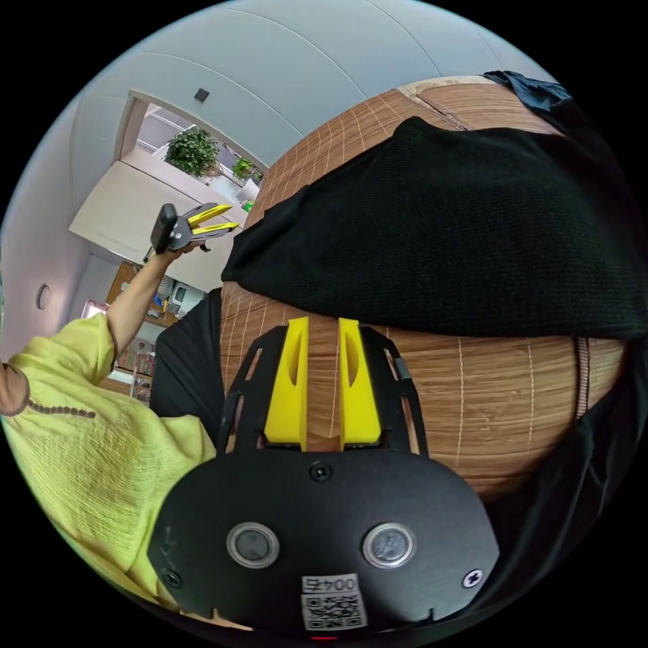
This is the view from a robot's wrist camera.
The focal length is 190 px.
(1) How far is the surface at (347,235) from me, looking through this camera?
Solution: Around 29.4 cm
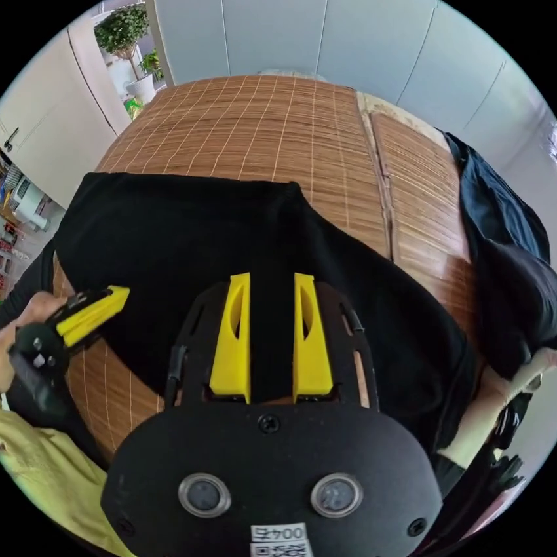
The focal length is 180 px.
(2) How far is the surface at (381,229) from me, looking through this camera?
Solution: Around 33.4 cm
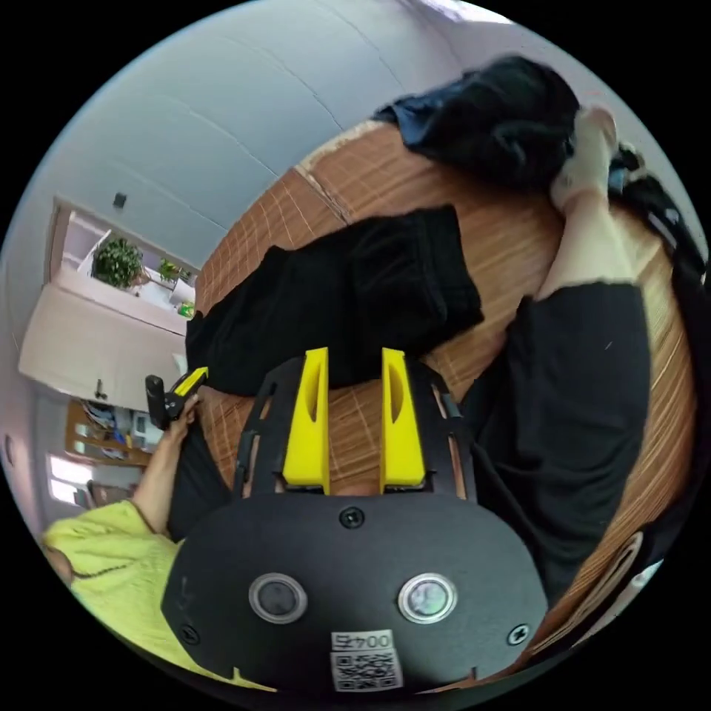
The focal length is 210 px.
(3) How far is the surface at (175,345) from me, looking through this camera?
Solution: Around 197.6 cm
